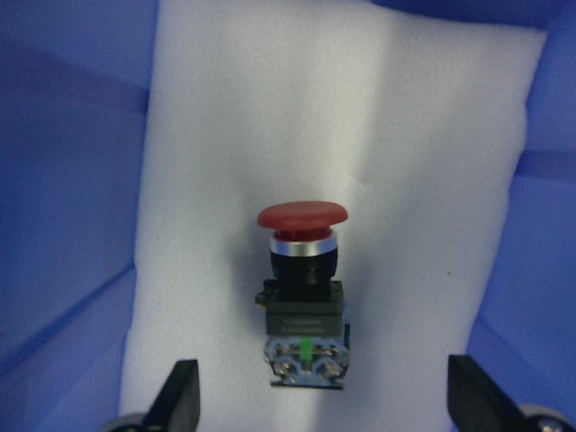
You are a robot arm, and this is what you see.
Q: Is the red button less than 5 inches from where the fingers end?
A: yep
